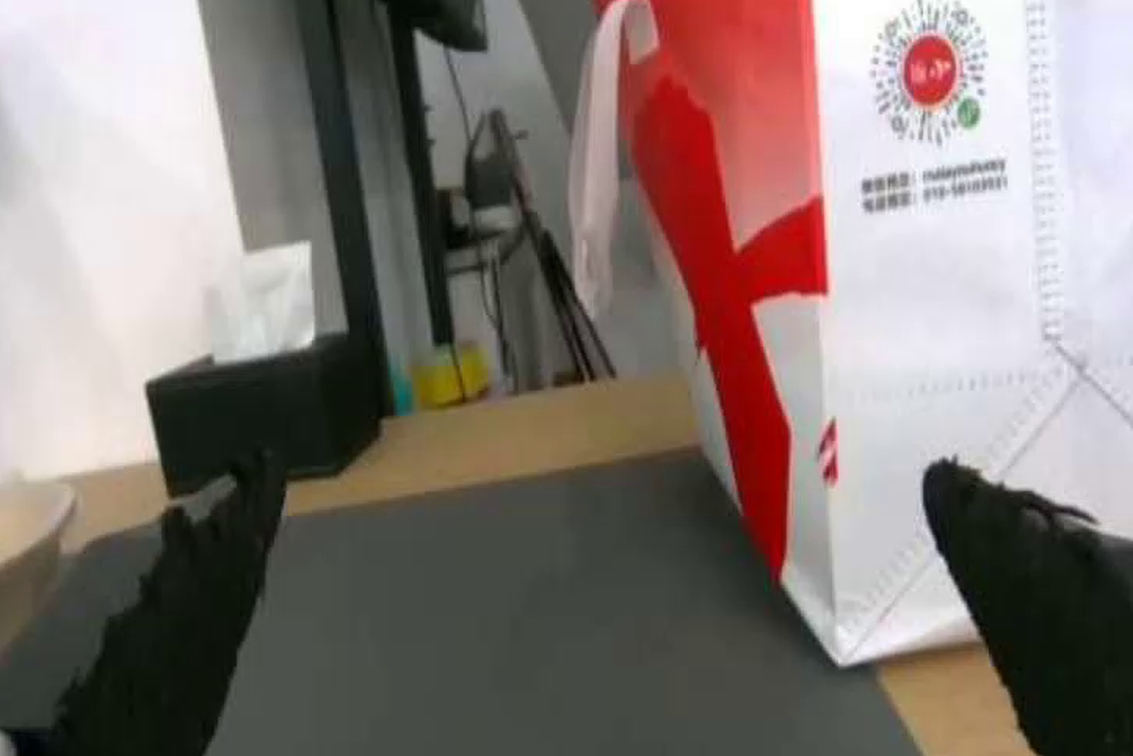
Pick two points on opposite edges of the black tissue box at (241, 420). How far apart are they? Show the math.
Actual size ≈ 23.0 cm
Edge pixels: (156, 437), (378, 395)
Size in the image = √((378 − 156)² + (437 − 395)²) = 226 px
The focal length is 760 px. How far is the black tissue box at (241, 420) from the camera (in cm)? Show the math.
Distance = focal length × actual size ÷ size in the image = 760 × 23.0 ÷ 226 = 77.3 cm
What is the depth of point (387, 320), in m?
1.204
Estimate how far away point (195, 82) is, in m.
0.876
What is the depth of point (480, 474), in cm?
69.2
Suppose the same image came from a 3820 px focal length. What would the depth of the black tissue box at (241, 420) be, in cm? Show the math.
Distance = focal length × actual size ÷ size in the image = 3820 × 23.0 ÷ 226 = 388.8 cm
